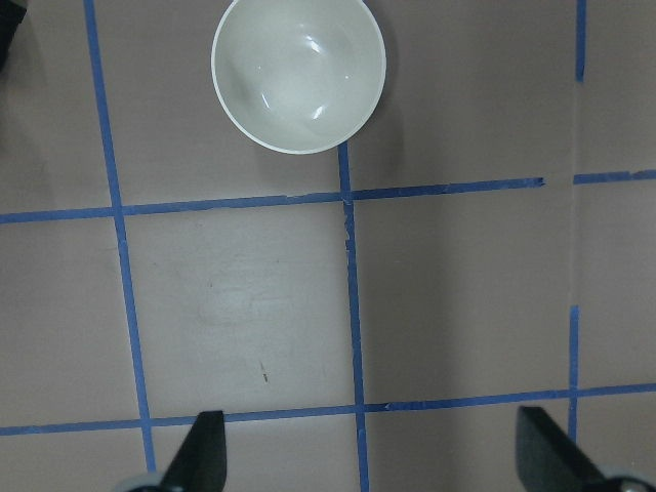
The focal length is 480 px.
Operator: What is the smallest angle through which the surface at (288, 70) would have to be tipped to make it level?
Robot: 7 deg
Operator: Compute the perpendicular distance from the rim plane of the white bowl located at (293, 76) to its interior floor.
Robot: 0.06 m
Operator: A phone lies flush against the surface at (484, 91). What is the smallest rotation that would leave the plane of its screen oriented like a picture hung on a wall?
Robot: 90 deg
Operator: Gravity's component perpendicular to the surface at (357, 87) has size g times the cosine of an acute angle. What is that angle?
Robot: 58 deg
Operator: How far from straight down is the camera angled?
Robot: 9 deg
